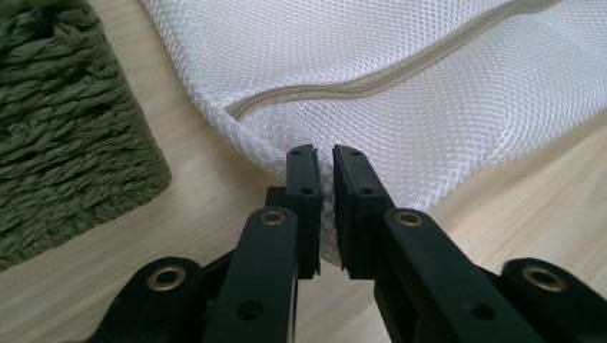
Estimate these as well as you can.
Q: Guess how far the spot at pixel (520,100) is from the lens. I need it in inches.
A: 6.5 inches.
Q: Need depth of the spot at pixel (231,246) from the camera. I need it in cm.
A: 12.8 centimeters.
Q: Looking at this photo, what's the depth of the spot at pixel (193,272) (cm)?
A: 6.1 centimeters.
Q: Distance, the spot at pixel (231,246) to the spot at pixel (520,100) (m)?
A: 0.165 meters.
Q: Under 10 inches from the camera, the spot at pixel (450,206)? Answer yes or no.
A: Yes.
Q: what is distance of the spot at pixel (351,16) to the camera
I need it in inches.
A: 7.0 inches.
